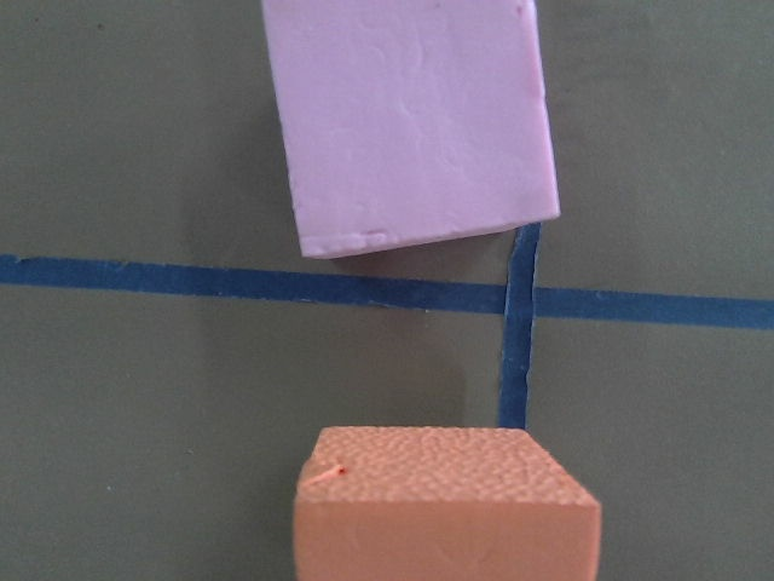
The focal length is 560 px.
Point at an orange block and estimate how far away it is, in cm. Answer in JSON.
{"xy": [399, 502], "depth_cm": 9.0}
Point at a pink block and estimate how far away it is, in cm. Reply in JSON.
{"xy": [413, 99], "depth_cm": 11.3}
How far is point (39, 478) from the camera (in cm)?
16.9
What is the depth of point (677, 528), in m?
0.171
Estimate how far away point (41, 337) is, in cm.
16.7
